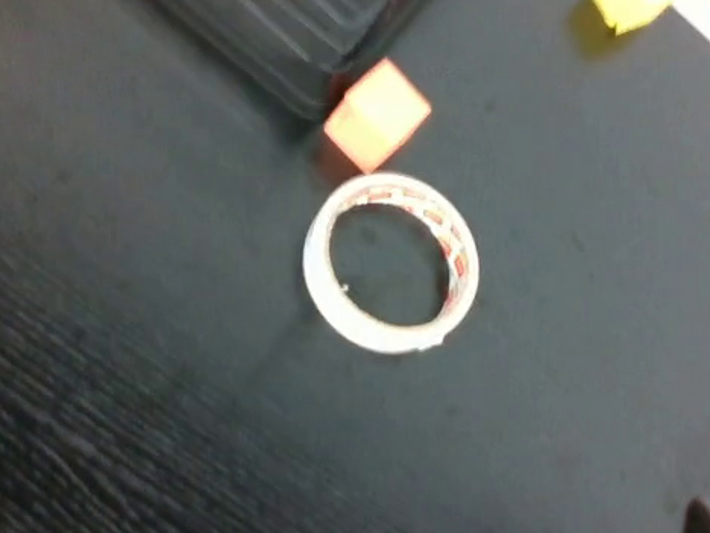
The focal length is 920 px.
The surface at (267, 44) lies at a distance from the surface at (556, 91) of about 195 mm.
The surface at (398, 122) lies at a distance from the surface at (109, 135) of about 146 mm.
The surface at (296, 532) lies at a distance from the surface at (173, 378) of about 93 mm.
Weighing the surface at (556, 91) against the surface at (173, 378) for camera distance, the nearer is the surface at (173, 378).
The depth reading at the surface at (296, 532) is 433 mm.
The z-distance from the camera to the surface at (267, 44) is 499 mm.
